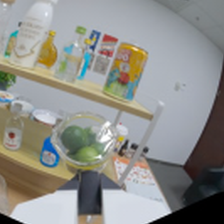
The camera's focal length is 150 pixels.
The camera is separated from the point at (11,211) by 0.23 metres.
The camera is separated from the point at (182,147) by 2.58 metres.
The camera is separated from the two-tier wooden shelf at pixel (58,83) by 0.20 metres.
